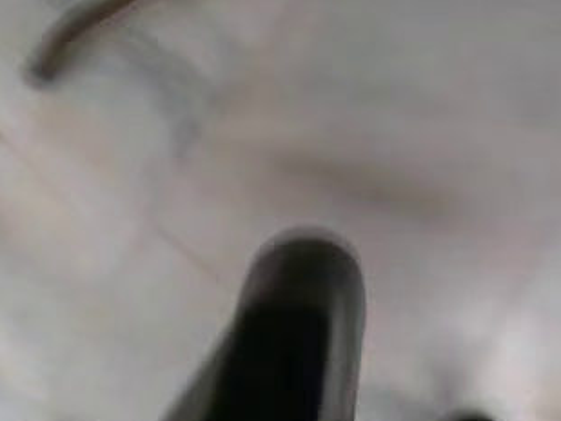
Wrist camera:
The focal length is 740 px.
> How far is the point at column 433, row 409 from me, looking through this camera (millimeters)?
607
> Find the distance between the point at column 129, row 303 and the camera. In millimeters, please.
684
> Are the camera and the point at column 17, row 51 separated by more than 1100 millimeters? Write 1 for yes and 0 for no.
0
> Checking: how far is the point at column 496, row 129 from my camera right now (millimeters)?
630
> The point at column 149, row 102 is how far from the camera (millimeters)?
714
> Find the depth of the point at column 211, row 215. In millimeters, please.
679
